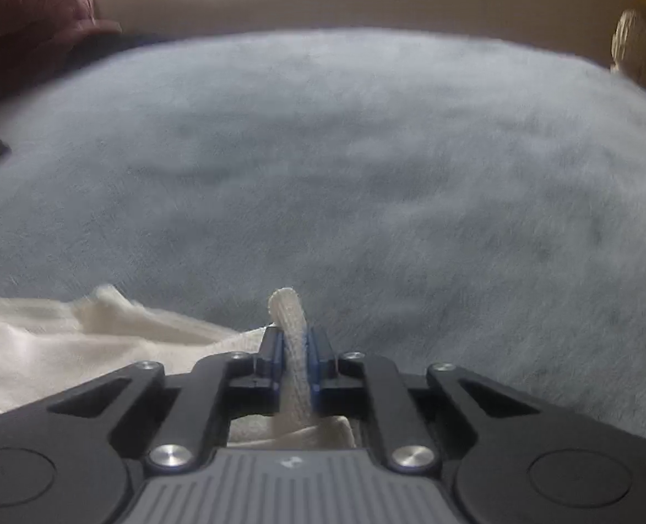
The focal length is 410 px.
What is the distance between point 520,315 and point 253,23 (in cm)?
144.4

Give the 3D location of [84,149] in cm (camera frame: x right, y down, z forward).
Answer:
(-26.2, -12.3, 38.7)

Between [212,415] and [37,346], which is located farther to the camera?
[37,346]

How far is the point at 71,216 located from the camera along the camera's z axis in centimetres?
29.5

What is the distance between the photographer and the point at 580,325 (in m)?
0.206

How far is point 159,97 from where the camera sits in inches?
19.02

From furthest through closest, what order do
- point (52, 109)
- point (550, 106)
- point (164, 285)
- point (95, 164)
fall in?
point (52, 109) → point (550, 106) → point (95, 164) → point (164, 285)

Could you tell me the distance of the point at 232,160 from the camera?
34.5 centimetres

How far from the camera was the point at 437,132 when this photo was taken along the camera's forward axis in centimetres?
37.6

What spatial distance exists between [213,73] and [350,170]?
0.343 m

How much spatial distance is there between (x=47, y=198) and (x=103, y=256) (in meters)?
0.131

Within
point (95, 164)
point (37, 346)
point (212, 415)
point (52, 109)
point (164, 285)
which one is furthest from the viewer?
point (52, 109)

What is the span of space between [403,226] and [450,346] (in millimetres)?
98

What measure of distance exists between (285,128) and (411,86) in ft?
0.613

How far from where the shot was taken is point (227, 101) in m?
0.447

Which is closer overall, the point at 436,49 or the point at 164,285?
the point at 164,285

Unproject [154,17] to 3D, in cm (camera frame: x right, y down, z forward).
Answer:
(-65.1, -96.5, 131.4)

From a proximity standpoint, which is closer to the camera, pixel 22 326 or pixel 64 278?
pixel 22 326

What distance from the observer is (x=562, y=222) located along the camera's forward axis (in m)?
0.273

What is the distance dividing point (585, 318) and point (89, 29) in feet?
3.381

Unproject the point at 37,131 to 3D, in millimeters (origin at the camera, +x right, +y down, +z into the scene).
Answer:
(-396, -180, 451)

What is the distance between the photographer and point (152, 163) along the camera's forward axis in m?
0.351

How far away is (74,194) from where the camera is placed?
319mm
